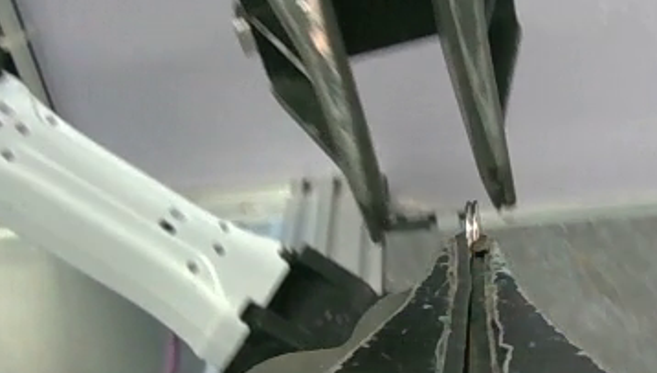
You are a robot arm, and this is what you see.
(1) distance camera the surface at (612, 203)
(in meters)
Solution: Its depth is about 0.767 meters.
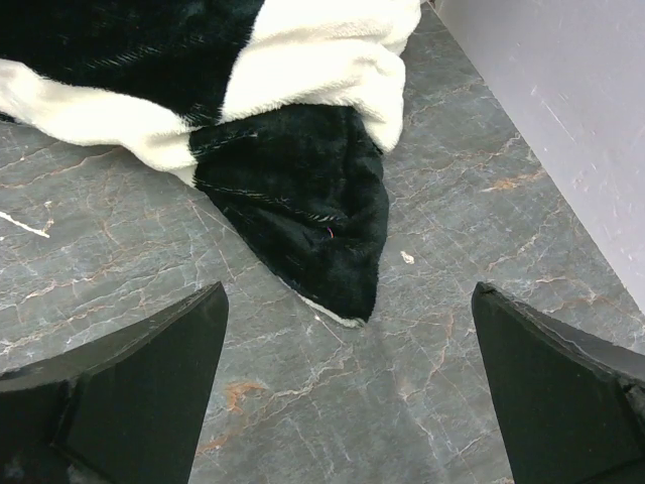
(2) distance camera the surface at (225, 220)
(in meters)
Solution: Its depth is about 0.263 meters.
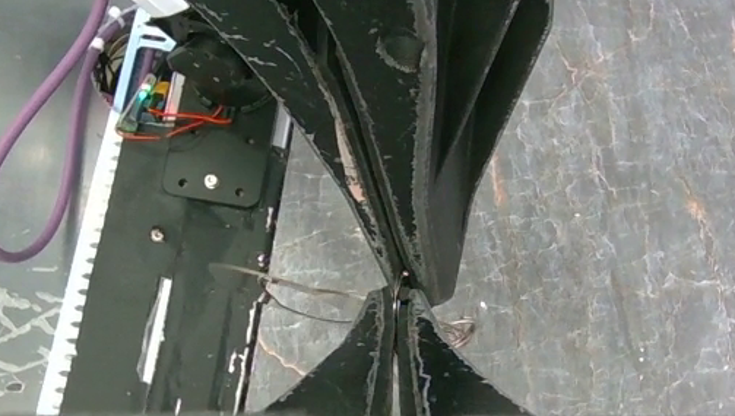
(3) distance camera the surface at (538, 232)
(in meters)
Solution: Its depth is about 0.485 meters.
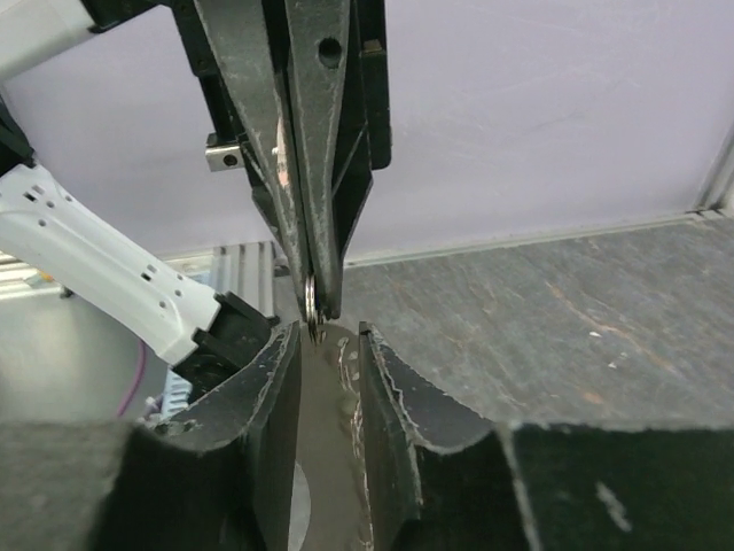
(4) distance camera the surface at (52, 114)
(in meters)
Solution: Its depth is about 0.586 meters.
